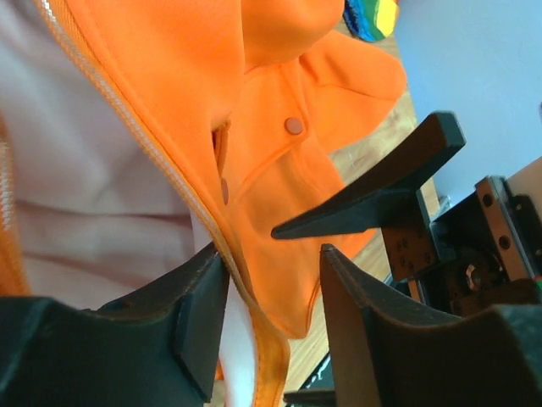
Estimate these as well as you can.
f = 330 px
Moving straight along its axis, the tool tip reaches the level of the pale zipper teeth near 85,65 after 0.7 cm.
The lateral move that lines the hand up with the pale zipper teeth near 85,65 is 5.3 cm left.
